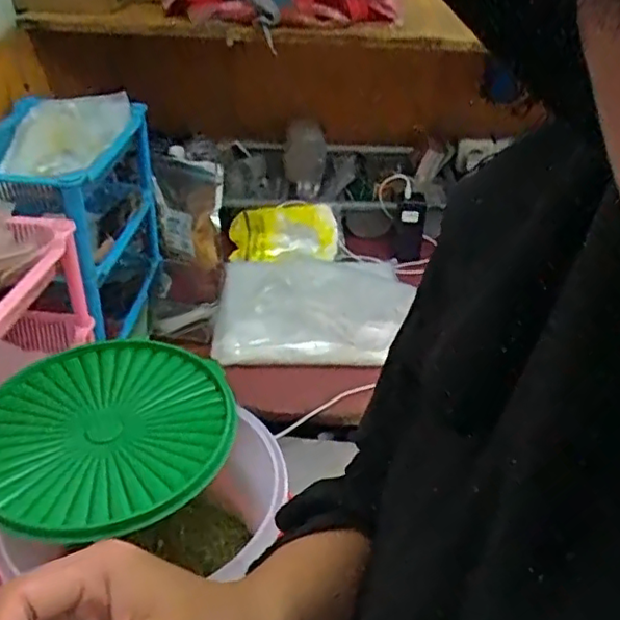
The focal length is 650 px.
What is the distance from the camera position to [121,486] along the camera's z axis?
578 mm

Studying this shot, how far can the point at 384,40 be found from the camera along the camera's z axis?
1169 mm

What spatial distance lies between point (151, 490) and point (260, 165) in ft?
3.478

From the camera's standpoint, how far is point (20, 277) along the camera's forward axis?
0.688m

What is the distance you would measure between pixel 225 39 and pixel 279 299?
0.472 meters

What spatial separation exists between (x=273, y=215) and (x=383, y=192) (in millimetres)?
234

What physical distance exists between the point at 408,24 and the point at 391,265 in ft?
1.456

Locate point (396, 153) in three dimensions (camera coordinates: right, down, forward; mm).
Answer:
(206, -372, 1546)

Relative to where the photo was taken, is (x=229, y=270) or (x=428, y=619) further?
(x=229, y=270)

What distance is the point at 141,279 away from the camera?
3.896 ft

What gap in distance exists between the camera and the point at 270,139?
154.1 centimetres

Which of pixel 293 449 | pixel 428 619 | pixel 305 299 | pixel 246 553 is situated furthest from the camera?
pixel 305 299

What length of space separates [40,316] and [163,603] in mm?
621

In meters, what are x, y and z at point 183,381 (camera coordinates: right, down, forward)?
(-0.137, 0.077, 0.706)

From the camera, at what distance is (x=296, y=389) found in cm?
99.3

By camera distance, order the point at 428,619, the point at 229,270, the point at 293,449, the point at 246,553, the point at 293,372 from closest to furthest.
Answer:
the point at 428,619, the point at 246,553, the point at 293,449, the point at 293,372, the point at 229,270

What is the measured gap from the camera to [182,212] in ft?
4.049

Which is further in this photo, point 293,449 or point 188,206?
point 188,206

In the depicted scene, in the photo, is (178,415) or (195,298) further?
(195,298)

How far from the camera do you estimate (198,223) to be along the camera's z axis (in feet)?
4.030

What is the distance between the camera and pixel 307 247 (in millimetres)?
1338

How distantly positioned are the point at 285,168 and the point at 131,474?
1.078 metres

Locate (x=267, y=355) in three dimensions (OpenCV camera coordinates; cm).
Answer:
(-6.8, 7.3, 104.4)
